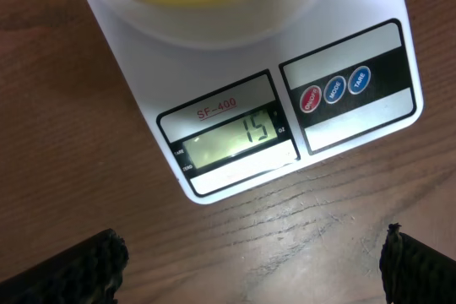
> What direction, left or right, puts the gripper in line with the red button at (310, 98)? Answer in a sentence.
To reach the red button at (310, 98), the hand has to go right.
> Along the viewing direction, how far away is the red button at (310, 98)? (in millimetres) Answer in a sentence.
The red button at (310, 98) lies at roughly 153 mm from the camera.
> To aim at the red button at (310, 98), must I shift up or down in what my camera sees? Answer in a sentence.
To face the red button at (310, 98) head-on, the arm should shift in its camera frame up.
> My fingers vs the scale at (263, 104): how far apart, left to right? (in millimetres) Answer in a sentence.
To line the gripper up with the scale at (263, 104), it needs to move 6 mm right.
> Is the display at (250, 131) still farther away than 40 mm along the line the tool tip is pointing? Yes or no?
Yes
> Ignoring left-right and up-down, how far ahead of the fingers along the approach axis is the scale at (263, 104)? (in millimetres) Answer in a sentence.
The gripper's remaining advance to be level with the scale at (263, 104) is 78 mm.
> What horizontal-and-vertical displacement aligns the gripper with the display at (250, 131)? (in millimetres) Answer in a sentence.
The horizontal and vertical correction to target the display at (250, 131) is 2 mm left and 14 mm up.
> In the eye-in-hand camera, how far vertically is the scale at (263, 104) from the gripper's approach line? (in millimetres) Answer in a sentence.
The vertical component of the scale at (263, 104)'s offset from the gripper axis, in the wrist image, is 29 mm up.
